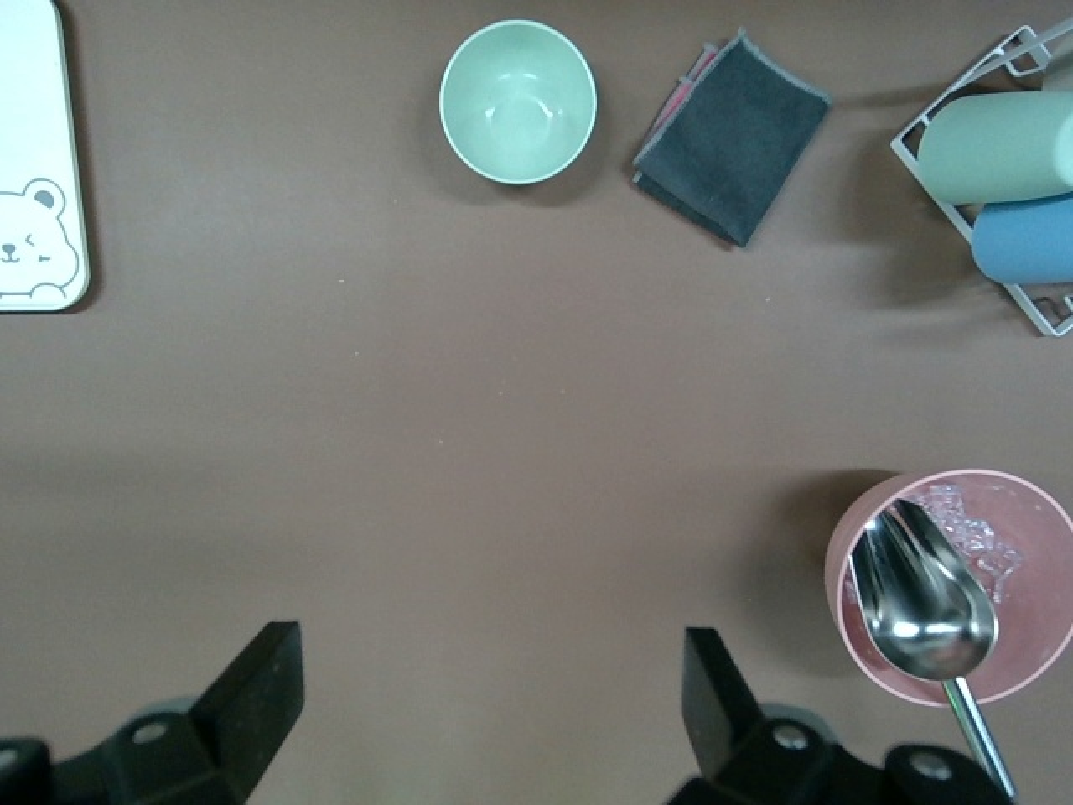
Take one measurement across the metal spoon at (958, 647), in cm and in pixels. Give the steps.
True span ≈ 7.6 cm
Edges: (920, 676), (996, 619)
Span in pixels = sqrt((996 - 920)^2 + (676 - 619)^2) = 95 px
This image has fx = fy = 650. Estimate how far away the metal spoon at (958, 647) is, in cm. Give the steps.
Distance = focal length * true span / span in pixels = 650 * 7.6 / 95 = 52.0 cm
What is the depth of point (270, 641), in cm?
13.7
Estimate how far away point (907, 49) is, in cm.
53.2
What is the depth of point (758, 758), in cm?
9.9
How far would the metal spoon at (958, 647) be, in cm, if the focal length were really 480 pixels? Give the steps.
Distance = focal length * true span / span in pixels = 480 * 7.6 / 95 = 38.4 cm
